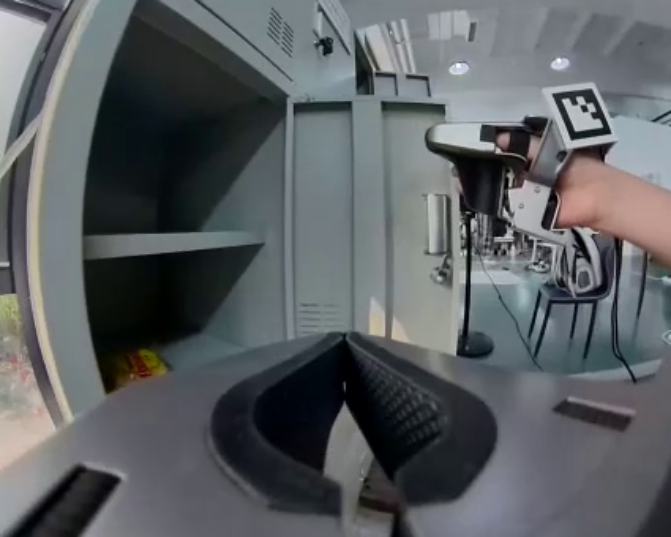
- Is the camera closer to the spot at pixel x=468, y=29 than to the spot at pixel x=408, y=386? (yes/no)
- No
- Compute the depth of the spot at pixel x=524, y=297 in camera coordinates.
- 237 cm from the camera.
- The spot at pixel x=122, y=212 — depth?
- Looks like 41 cm.
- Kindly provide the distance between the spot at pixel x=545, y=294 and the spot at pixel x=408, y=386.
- 180 cm
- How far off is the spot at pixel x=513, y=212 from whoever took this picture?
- Its depth is about 20 cm.
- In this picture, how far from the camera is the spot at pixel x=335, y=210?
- 34 cm or so.
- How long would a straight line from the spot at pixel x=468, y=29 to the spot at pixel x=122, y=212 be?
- About 600 cm, straight-line.
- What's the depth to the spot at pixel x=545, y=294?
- Estimated at 127 cm.
